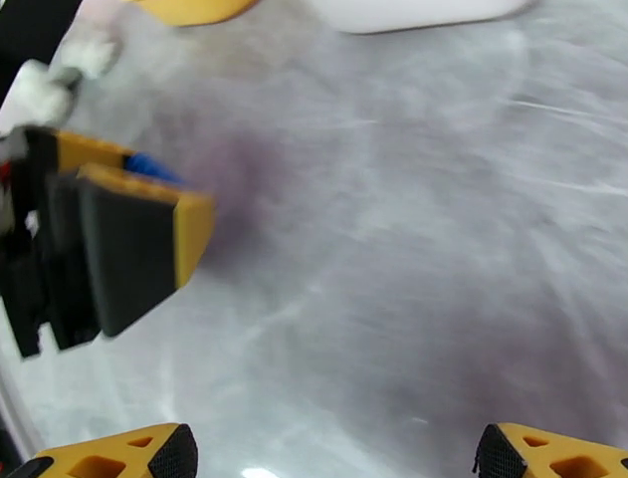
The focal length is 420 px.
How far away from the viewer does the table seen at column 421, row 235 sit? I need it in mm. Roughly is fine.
172 mm.

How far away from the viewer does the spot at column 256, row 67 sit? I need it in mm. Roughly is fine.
267 mm.

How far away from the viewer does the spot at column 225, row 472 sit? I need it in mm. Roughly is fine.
175 mm.

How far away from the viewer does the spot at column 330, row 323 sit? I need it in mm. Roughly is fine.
178 mm.

